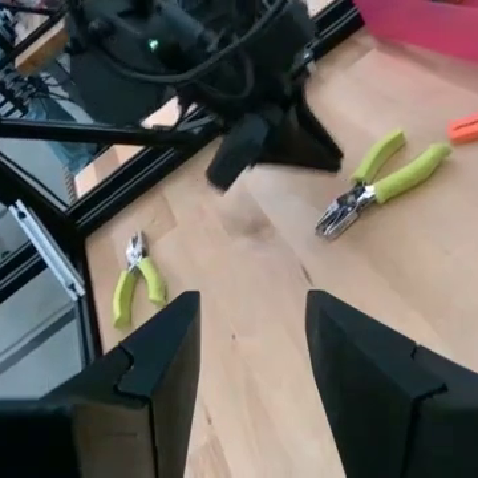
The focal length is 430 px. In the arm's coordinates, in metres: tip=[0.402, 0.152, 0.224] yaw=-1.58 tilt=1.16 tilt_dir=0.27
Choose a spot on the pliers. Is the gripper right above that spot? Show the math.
Pliers: pixel (371, 193)
Where the gripper would land: below the image
Gap right in the image ≈ 0.016 m
Gap up in the image ≈ 0.230 m
Image right, in the arm's axes = (cos(yaw), sin(yaw)) = (cos(-1.58), sin(-1.58)) = (-0.009, -1.000)
Image up, in the arm's axes = (-sin(yaw), cos(yaw)) = (1.000, -0.009)
Move = gap right × image right + gap up × image up = 0.016 × (-0.009, -1.000) + 0.230 × (1.000, -0.009) = (0.230, -0.018) m
Target = tip + move = (0.402, 0.152) + (0.230, -0.018) = (0.632, 0.134) m
Length of the move = √(0.230² + (-0.018)²) = 0.231 m
Lined up (within 0.02 m)? 0.231 ≥ 0.02, so no
